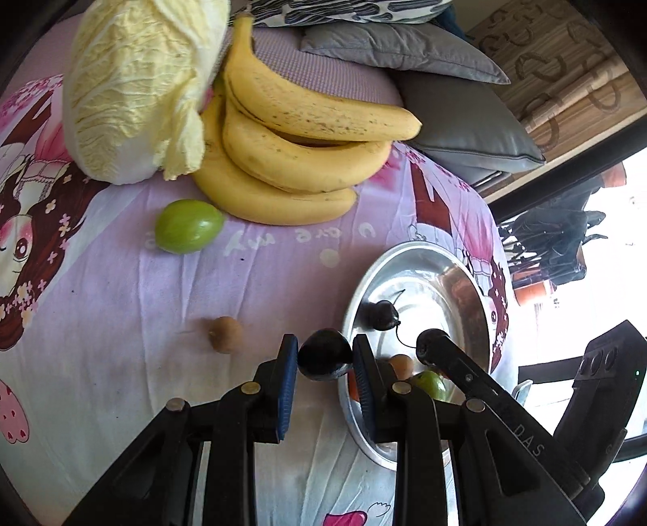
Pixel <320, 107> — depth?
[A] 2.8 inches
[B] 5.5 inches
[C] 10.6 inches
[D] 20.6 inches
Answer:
B
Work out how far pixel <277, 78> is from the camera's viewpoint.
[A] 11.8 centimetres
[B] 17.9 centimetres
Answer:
A
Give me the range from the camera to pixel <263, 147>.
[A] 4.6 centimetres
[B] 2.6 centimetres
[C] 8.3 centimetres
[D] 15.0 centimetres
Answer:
D
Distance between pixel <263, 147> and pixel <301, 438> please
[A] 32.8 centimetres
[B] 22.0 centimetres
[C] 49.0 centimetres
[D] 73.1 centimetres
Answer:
B
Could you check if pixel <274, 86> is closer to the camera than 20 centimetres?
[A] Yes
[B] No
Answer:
A
